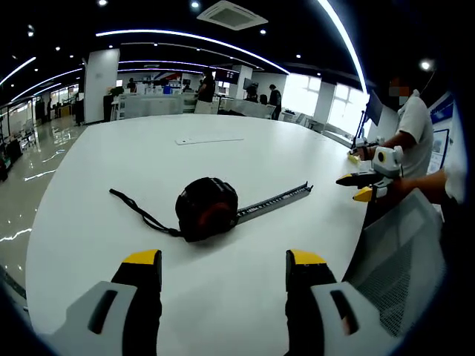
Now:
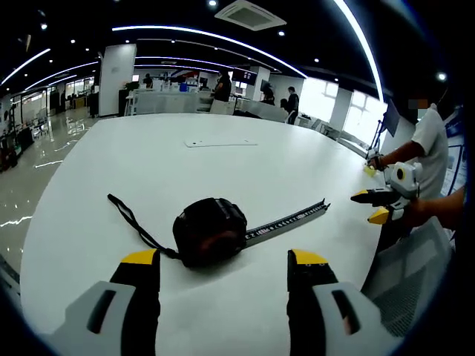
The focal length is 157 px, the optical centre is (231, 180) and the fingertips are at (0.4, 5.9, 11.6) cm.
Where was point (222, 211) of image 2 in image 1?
[216, 186]
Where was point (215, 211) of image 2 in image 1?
[211, 186]
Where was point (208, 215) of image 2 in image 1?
[205, 190]
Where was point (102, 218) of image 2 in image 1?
[105, 212]
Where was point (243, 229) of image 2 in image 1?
[235, 203]
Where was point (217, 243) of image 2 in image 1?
[214, 215]
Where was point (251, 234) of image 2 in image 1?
[243, 212]
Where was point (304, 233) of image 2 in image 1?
[291, 212]
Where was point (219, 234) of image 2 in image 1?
[215, 205]
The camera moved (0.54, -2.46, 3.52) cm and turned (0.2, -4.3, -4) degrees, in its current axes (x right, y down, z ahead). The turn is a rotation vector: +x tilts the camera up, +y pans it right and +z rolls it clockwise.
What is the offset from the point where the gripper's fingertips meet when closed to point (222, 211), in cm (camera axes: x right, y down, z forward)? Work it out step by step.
Same point in image 1: (216, 186)
Lens distortion: small
Without the rotation = (216, 186) rotated by (-0.2, 4.3, 4) degrees = (227, 186)
Disparity in y = 186 - 211 = -25 px
Pixels from centre = 186 - 180 = 6 px
Depth = (focal length * move down - pixels from centre * move ahead) / disparity = (157 * (-2.46) - 6 * 3.52) / (-25) = (-386.22 - 21.12) / (-25) = -407.34 / (-25) = 16.3 cm
Right of the camera = (x - centre x) * depth / focal length = (222 - 231) * 16.3 / 157 = -0.9 cm
Down from the camera = (y - centre y) * depth / focal length = (211 - 180) * 16.3 / 157 = 3.2 cm
From the fingertips = (right, down, depth) - fingertips = (-0.9, 3.2, 16.3) - (0.4, 5.9, 11.6) = (-1.3, -2.7, 4.7) cm
If I closed now, would that point be between the fingertips? no
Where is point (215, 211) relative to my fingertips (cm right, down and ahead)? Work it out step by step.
Same point in image 1: (211, 186)
Lens distortion: small
Without the rotation = (211, 186) rotated by (-0.2, 4.3, 4) degrees = (222, 186)
Disparity in y = 186 - 211 = -25 px
Pixels from centre = 186 - 180 = 6 px
Depth = (focal length * move down - pixels from centre * move ahead) / disparity = (157 * (-2.46) - 6 * 3.52) / (-25) = (-386.22 - 21.12) / (-25) = -407.34 / (-25) = 16.3 cm
Right of the camera = (x - centre x) * depth / focal length = (215 - 231) * 16.3 / 157 = -1.7 cm
Down from the camera = (y - centre y) * depth / focal length = (211 - 180) * 16.3 / 157 = 3.2 cm
From the fingertips = (right, down, depth) - fingertips = (-1.7, 3.2, 16.3) - (0.4, 5.9, 11.6) = (-2.1, -2.7, 4.7) cm
If I closed now, would that point be between the fingertips? no
